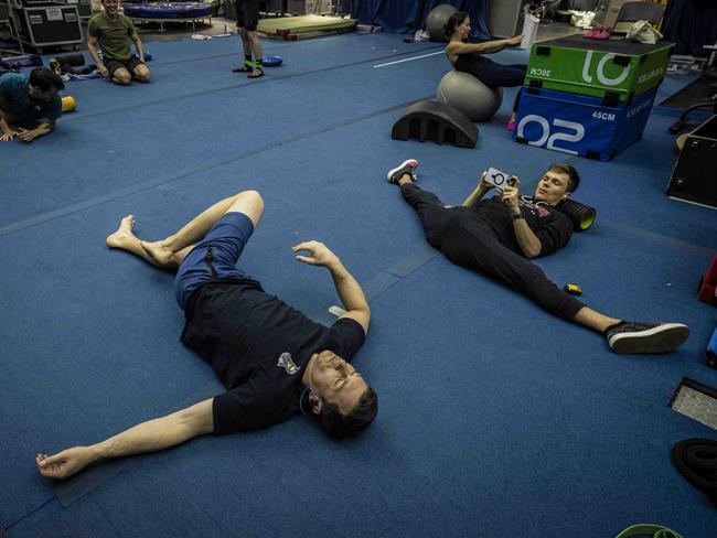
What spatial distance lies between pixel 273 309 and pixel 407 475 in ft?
2.49

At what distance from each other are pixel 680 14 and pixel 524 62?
268cm

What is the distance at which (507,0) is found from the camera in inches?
349

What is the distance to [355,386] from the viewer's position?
159 centimetres

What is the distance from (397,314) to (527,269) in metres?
0.68

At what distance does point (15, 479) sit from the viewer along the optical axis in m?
1.52

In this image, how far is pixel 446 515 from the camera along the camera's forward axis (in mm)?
1495

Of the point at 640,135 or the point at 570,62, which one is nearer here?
the point at 570,62

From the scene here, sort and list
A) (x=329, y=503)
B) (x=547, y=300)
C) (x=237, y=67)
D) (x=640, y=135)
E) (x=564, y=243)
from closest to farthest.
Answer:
(x=329, y=503), (x=547, y=300), (x=564, y=243), (x=640, y=135), (x=237, y=67)

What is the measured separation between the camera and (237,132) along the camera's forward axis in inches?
173

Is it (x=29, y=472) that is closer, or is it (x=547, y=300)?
(x=29, y=472)

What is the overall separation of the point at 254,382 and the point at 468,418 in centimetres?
79

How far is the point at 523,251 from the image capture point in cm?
268

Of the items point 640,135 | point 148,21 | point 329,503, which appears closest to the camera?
point 329,503

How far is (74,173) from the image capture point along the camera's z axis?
3.53m

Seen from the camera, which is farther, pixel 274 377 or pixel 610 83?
pixel 610 83

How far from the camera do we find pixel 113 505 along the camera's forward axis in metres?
1.46

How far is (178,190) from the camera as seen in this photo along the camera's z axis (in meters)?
3.33

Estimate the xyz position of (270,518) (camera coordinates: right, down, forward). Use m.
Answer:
(-0.26, 0.74, 1.46)

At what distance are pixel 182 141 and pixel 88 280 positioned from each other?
2.10 metres

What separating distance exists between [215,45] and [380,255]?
6.80 metres

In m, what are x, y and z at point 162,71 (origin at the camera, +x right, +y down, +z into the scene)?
(-2.52, -2.55, 6.32)

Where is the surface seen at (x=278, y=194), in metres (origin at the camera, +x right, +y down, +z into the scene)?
(-0.54, -0.50, 3.31)
